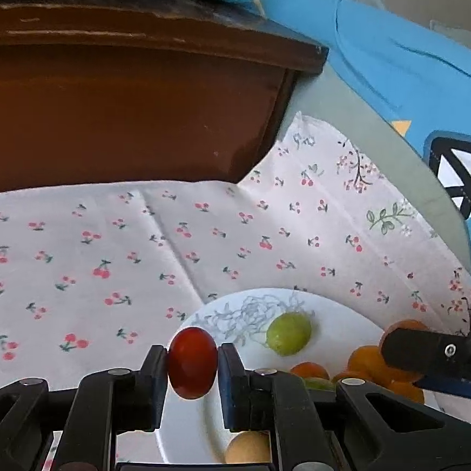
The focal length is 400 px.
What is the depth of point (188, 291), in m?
0.303
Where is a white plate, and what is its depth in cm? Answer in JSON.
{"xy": [196, 435], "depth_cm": 20.8}
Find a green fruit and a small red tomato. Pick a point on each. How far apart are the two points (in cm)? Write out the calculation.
Green fruit: at (289, 334), depth ~ 26.1 cm
Small red tomato: at (193, 362), depth ~ 13.6 cm
Difference across the image ~ 6.4 cm
Depth difference = 26.1 - 13.6 = 12.5 cm
Total distance = sqrt(difference across the image**2 + depth difference**2) = sqrt(6.4**2 + 12.5**2) = 14.0 cm
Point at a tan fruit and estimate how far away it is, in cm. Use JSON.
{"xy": [247, 449], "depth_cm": 18.9}
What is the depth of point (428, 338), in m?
0.152
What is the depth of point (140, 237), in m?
0.334
